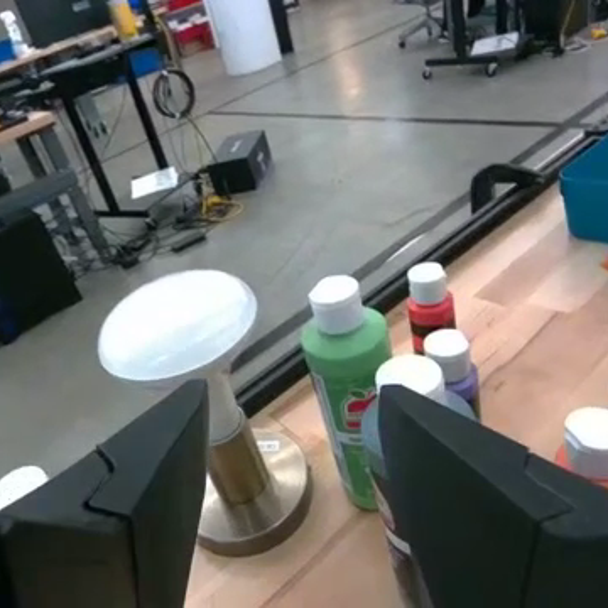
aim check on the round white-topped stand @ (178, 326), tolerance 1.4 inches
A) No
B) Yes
A
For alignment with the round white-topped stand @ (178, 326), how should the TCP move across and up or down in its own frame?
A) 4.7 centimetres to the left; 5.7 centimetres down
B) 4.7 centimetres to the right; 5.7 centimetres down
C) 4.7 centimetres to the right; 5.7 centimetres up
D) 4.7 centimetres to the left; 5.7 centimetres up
A
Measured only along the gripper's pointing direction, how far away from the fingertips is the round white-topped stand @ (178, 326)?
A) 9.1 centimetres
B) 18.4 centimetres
B
